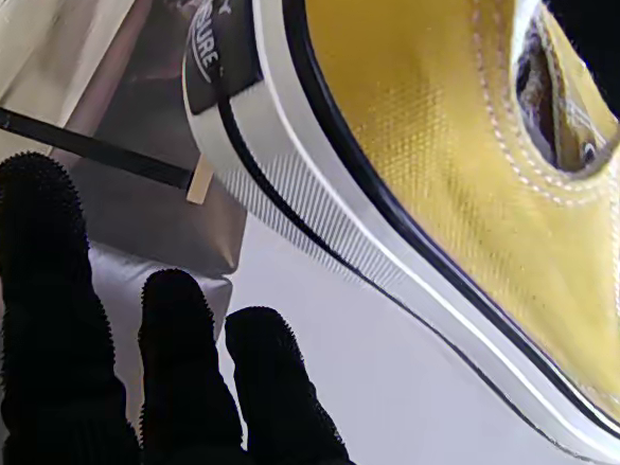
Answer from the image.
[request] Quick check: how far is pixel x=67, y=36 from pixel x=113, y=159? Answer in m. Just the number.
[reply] 0.19
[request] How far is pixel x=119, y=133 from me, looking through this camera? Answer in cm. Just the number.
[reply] 60
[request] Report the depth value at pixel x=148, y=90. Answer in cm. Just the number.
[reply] 64
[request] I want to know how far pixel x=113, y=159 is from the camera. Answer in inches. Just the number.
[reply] 16
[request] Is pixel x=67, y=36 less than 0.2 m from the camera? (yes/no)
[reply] No.
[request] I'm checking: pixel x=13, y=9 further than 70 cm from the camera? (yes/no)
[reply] No.
